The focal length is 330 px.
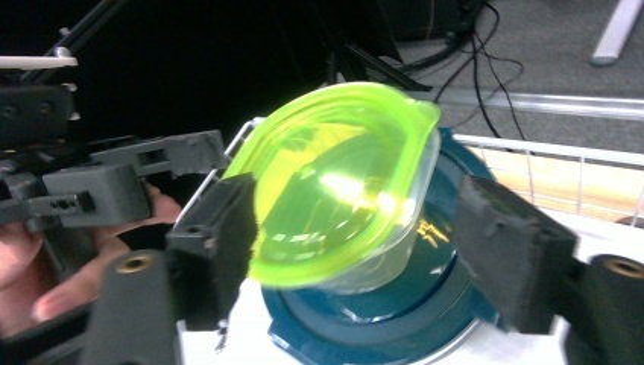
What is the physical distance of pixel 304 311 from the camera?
7.07 inches

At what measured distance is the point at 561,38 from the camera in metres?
1.38

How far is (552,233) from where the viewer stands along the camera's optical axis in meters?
0.07

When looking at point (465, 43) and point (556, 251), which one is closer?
point (556, 251)

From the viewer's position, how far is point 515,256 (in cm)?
7.9

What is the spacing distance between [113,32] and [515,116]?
4.536 feet

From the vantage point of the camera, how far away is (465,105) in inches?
54.73

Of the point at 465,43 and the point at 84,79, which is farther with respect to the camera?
the point at 465,43

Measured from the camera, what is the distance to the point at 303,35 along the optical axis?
1.39 metres

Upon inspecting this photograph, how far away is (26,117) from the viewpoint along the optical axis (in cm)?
19.0

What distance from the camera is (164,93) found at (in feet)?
3.50

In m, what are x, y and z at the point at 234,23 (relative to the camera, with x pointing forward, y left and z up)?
(1.176, 0.308, 0.572)

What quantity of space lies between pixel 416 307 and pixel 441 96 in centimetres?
147.3

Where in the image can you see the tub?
(342, 183)

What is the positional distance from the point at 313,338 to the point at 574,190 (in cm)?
38.1

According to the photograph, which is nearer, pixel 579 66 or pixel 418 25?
pixel 579 66

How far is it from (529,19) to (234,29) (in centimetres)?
135.0

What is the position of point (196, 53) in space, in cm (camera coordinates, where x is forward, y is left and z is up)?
(110.8, 41.8, 43.6)
